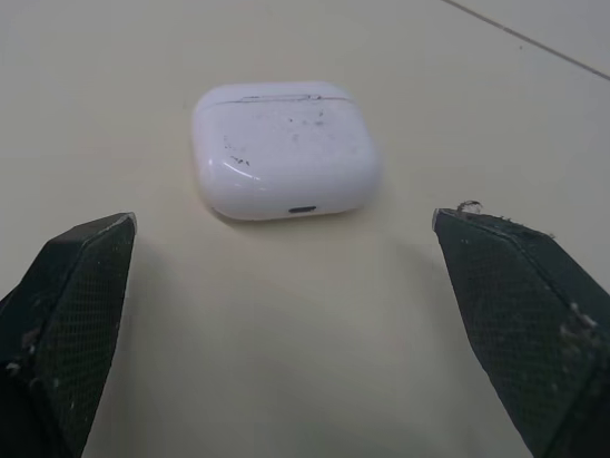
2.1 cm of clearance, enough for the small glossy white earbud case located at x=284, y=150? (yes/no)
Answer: no
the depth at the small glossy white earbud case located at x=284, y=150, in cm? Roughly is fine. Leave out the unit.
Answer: 11
